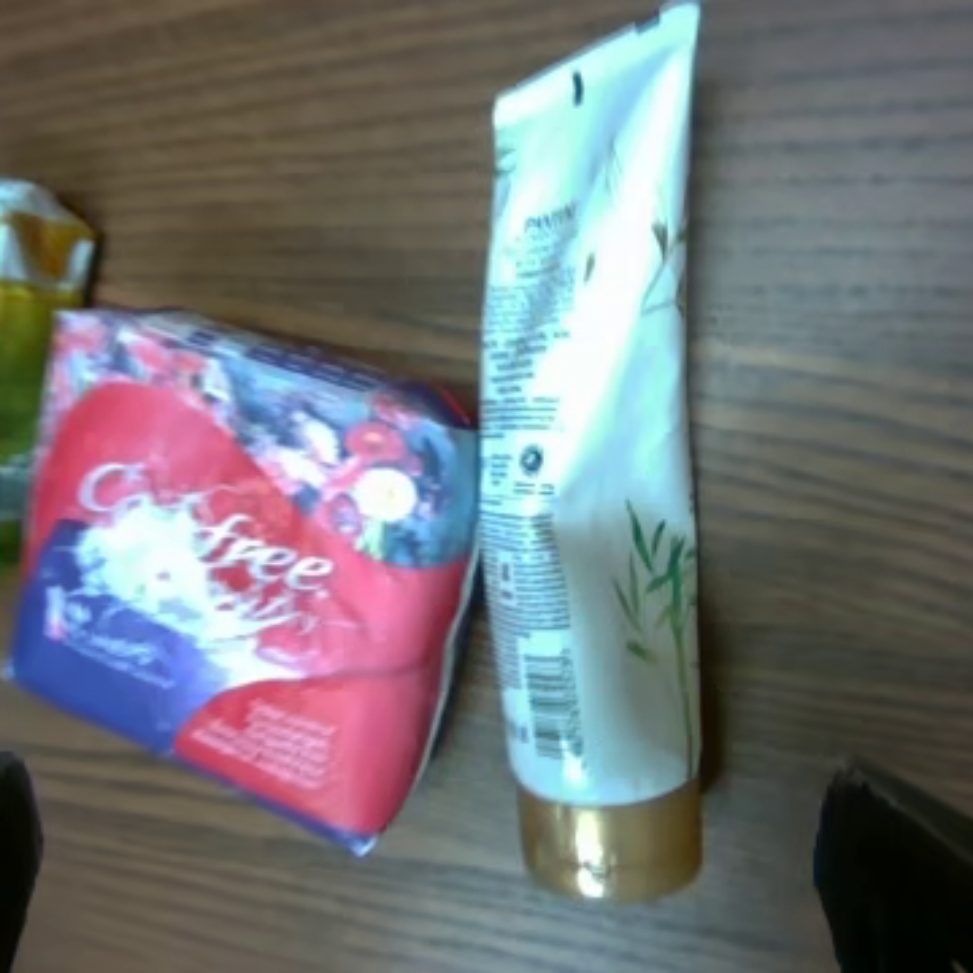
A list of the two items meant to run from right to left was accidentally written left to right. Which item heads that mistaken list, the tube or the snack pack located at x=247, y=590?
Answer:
The snack pack.
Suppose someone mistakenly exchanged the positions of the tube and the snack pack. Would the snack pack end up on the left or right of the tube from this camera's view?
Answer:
Right.
